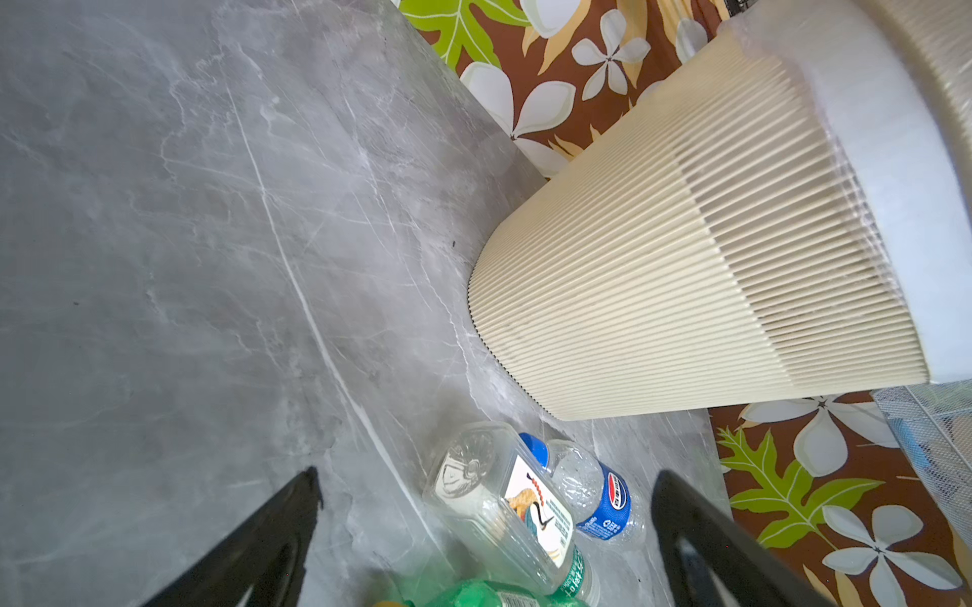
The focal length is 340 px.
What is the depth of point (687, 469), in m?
0.56
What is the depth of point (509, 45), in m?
0.47
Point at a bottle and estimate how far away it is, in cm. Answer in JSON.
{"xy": [494, 496], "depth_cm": 19.3}
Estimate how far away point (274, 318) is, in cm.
20.4
